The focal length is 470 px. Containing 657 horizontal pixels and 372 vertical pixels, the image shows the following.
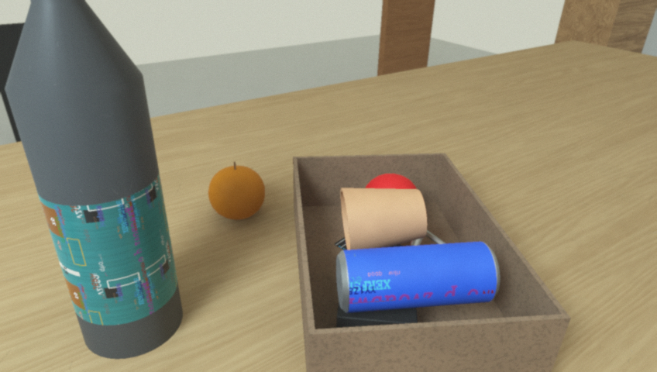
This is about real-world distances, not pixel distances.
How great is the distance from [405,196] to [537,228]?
0.245 meters

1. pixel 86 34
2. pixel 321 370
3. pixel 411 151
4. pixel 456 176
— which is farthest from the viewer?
pixel 411 151

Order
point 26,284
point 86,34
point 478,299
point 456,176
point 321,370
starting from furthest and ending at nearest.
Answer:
point 456,176, point 26,284, point 478,299, point 321,370, point 86,34

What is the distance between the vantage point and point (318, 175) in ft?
2.008

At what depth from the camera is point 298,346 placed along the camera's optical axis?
42.5 cm

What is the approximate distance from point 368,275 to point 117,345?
0.222m

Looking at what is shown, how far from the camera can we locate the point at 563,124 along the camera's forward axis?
93.4cm

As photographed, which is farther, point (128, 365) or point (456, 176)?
point (456, 176)

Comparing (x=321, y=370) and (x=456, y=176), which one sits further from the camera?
(x=456, y=176)

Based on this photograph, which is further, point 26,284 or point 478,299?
point 26,284

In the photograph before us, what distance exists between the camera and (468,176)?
28.65 inches

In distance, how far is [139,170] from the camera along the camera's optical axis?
0.350 m

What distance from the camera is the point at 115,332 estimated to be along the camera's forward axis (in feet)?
1.292

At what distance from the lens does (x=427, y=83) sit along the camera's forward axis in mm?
1164

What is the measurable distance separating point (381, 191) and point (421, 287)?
113 mm

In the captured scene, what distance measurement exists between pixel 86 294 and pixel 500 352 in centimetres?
33.0

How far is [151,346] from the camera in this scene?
0.415 metres

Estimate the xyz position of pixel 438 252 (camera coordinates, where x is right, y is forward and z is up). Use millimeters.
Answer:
(94, 401, -56)

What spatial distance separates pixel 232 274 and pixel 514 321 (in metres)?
0.290

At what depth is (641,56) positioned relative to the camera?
57.75 inches

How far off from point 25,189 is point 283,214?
0.369 metres

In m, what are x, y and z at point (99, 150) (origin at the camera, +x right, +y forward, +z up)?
(-0.156, 0.321, 0.024)

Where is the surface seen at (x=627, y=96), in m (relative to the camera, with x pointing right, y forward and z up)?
(0.700, 1.105, 0.210)
